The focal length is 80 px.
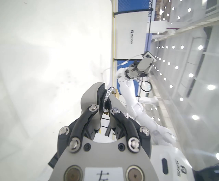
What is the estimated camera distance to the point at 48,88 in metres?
0.208

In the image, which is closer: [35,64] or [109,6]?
[35,64]

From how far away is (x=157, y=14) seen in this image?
662.6 cm

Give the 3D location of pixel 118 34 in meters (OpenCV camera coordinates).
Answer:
(0.417, -1.899, 2.719)

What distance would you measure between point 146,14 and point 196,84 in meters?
6.579

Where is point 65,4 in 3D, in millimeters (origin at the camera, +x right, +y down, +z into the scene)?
(-110, -233, 201)

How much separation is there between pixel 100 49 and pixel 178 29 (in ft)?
33.023

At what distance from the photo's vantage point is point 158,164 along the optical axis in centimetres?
36.1

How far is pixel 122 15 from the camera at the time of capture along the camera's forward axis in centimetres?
242.6

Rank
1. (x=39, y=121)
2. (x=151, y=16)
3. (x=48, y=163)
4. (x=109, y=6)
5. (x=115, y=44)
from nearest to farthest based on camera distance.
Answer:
(x=39, y=121)
(x=48, y=163)
(x=109, y=6)
(x=151, y=16)
(x=115, y=44)

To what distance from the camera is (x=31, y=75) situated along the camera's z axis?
0.536ft

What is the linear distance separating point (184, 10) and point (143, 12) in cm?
750.6

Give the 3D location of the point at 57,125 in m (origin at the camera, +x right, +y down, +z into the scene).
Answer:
(-0.158, 0.112, 0.260)

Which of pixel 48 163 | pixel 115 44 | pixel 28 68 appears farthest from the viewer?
pixel 115 44

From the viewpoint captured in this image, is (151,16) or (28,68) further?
(151,16)

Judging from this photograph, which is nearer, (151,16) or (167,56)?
(151,16)

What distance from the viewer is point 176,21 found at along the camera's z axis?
6.195 m

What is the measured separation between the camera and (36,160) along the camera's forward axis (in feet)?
0.671

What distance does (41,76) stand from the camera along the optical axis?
0.184 metres

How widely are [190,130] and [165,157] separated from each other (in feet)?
26.045

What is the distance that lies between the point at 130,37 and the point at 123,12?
30.14 inches

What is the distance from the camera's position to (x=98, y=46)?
43.2 cm

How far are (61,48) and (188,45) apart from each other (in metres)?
9.613
